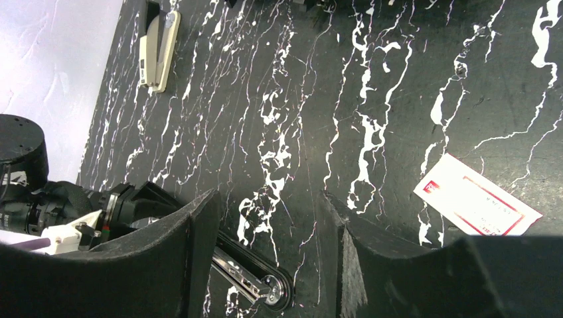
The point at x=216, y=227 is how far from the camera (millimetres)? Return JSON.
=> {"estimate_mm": 137}
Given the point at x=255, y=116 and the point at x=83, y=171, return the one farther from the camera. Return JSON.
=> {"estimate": "point at x=83, y=171"}
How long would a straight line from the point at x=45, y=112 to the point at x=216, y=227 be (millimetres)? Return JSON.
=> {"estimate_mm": 747}
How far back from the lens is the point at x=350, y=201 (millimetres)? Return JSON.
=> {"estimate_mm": 268}
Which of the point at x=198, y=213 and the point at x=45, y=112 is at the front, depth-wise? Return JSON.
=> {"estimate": "point at x=198, y=213"}
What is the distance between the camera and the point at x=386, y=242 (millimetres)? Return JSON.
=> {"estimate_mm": 78}
